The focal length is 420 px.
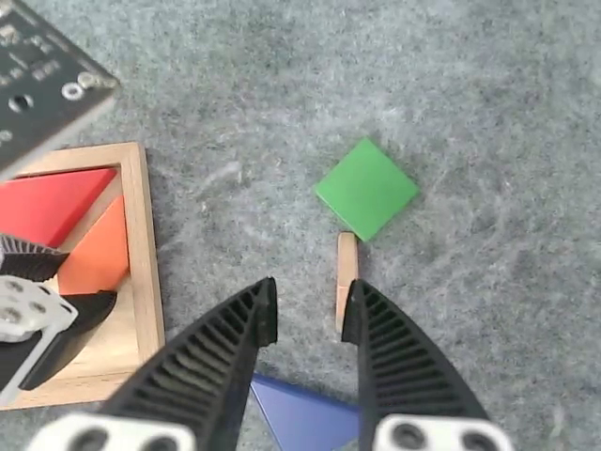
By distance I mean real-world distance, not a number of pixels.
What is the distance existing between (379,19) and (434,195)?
9.1 centimetres

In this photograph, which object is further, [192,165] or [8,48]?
[192,165]

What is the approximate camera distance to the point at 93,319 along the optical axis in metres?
0.16

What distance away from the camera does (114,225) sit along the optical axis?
8.00 inches

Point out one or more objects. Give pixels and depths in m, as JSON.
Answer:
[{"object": "blue triangle", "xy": [306, 414], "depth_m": 0.196}, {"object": "green square", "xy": [367, 188], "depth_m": 0.198}]

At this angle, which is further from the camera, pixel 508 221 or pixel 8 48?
pixel 508 221

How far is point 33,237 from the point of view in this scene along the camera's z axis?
0.668 ft

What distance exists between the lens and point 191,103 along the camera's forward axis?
0.698 feet

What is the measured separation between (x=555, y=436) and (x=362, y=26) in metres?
0.22

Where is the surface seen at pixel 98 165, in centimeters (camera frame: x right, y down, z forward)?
(-10.3, -2.9, 20.6)

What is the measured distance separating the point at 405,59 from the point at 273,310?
0.15 m

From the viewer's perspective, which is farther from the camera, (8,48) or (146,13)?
(146,13)

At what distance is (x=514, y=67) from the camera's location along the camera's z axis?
0.672 ft

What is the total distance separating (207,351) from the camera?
0.09m

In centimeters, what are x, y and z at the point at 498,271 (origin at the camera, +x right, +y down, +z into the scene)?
(8.9, 2.1, 20.1)

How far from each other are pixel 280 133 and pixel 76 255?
0.11 metres

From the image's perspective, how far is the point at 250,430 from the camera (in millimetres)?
204

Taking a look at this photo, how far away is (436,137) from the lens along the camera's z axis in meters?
0.20
